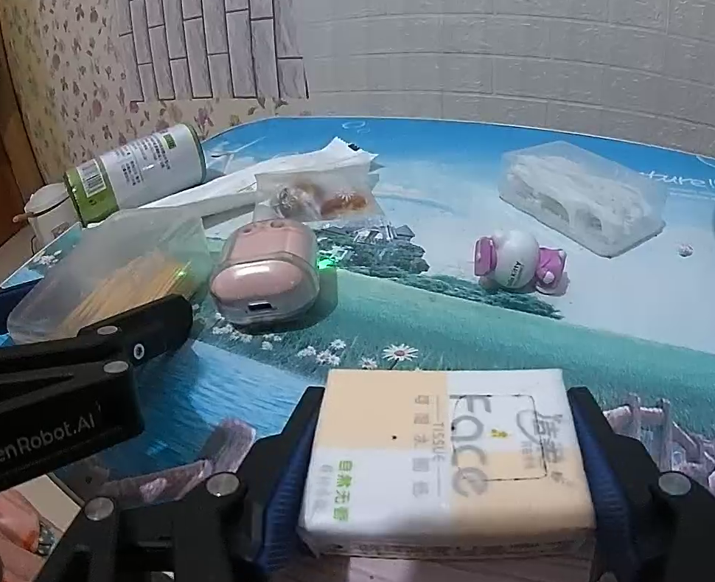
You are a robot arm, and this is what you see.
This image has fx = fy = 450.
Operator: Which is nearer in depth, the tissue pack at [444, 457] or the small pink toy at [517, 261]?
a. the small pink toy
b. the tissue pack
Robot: b.
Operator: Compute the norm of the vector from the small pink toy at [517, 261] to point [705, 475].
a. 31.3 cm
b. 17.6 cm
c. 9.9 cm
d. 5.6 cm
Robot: c.
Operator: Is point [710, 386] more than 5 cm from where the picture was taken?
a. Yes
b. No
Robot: a.
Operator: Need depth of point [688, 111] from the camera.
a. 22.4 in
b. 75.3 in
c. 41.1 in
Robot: a.
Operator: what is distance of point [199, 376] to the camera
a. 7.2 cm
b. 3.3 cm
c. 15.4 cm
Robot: c.
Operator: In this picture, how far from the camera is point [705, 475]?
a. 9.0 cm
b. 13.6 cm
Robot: a.
